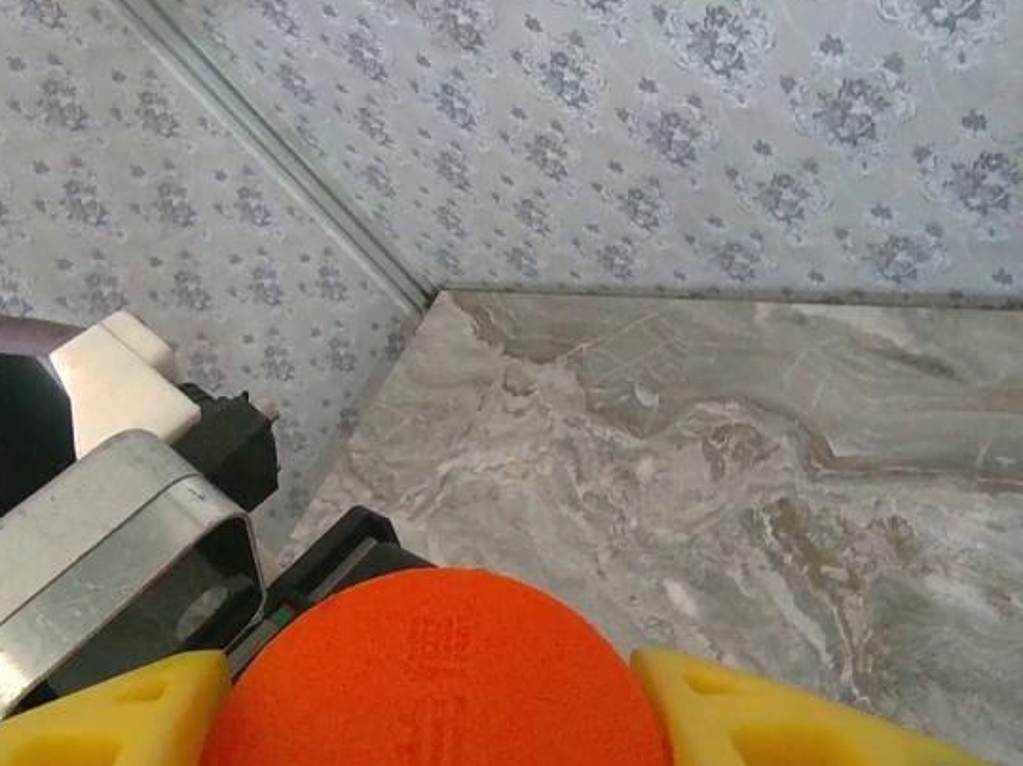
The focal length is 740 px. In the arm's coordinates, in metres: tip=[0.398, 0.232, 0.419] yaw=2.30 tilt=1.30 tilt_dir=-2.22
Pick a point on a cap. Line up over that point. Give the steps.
Cap: pixel (435, 717)
Where the gripper would land: (426, 692)
Error right in the picture ≈ 0.011 m
Error up in the picture ≈ -0.011 m
Picture right, in the arm's axes = (cos(yaw), sin(yaw)) = (cos(2.30), sin(2.30)) = (-0.666, 0.746)
Picture up, in the arm's axes = (-sin(yaw), cos(yaw)) = (-0.746, -0.666)
Move = error right · picture right + error up · picture up = 0.011 · (-0.666, 0.746) + (-0.011) · (-0.746, -0.666) = (0.001, 0.016) m
Target = tip + move = (0.398, 0.232) + (0.001, 0.016) = (0.399, 0.248) m
Distance to move = √(0.001² + 0.016²) = 0.016 m
Lined up to begin with (within 0.02 m)? 0.016 < 0.02, so yes
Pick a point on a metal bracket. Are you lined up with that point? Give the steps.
Metal bracket: pixel (76, 564)
Where the gripper would land: (426, 692)
Error right in the picture ≈ -0.031 m
Error up in the picture ≈ 0.013 m
Picture right, in the arm's axes = (cos(yaw), sin(yaw)) = (cos(2.30), sin(2.30)) = (-0.666, 0.746)
Picture up, in the arm's axes = (-sin(yaw), cos(yaw)) = (-0.746, -0.666)
Move = error right · picture right + error up · picture up = -0.031 · (-0.666, 0.746) + 0.013 · (-0.746, -0.666) = (0.011, -0.032) m
Target = tip + move = (0.398, 0.232) + (0.011, -0.032) = (0.409, 0.200) m
Distance to move = √(0.011² + (-0.032)²) = 0.034 m
Lined up (within 0.02 m)? 0.034 ≥ 0.02, so no
